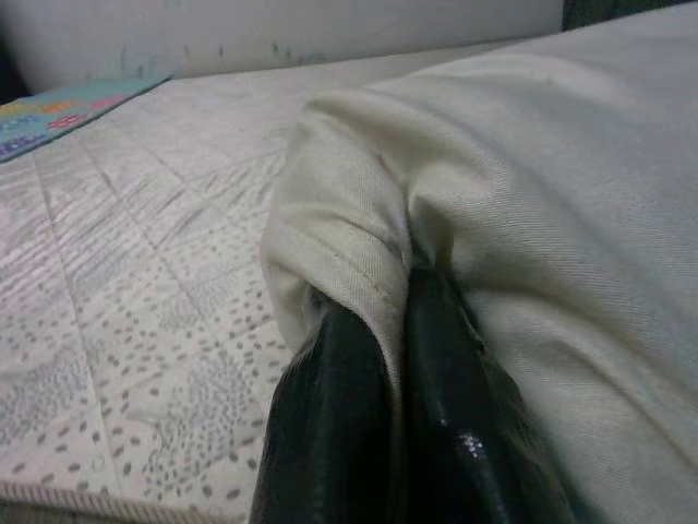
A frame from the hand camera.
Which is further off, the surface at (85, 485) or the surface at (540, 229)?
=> The surface at (85, 485) is deeper.
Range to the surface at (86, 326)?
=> 422 millimetres from the camera.
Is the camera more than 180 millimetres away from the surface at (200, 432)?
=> yes
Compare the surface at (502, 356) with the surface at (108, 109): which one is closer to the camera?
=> The surface at (502, 356) is nearer.
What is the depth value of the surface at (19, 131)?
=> Approximately 1081 millimetres.
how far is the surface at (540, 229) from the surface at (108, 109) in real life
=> Somewhere around 1340 millimetres.
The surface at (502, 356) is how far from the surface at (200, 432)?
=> Roughly 285 millimetres.
